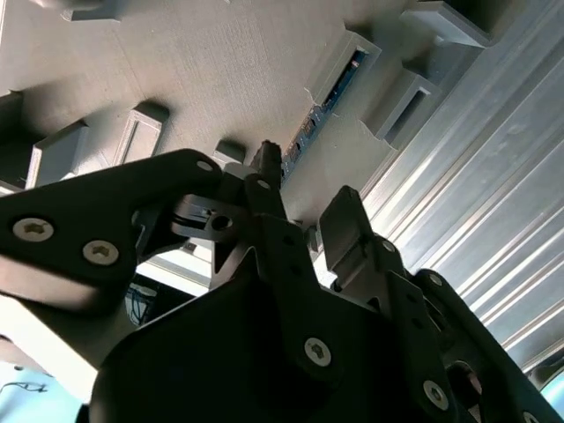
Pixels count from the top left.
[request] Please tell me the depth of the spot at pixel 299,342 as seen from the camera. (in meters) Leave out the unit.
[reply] 0.067
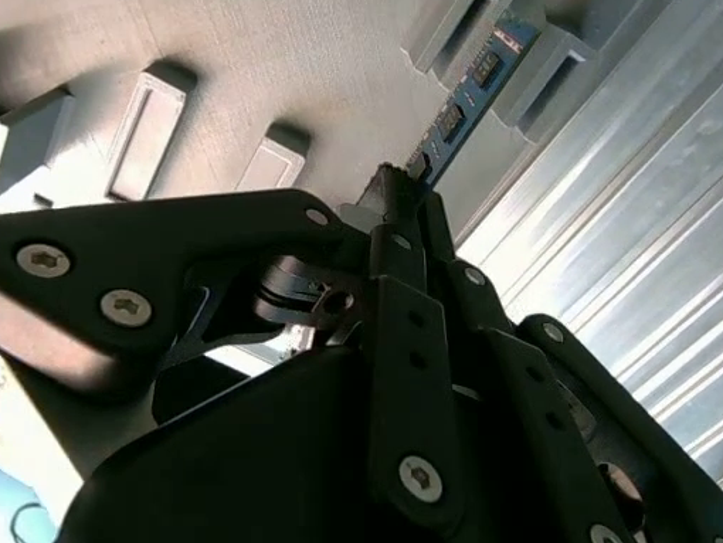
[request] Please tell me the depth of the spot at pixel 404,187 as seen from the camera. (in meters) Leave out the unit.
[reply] 0.153
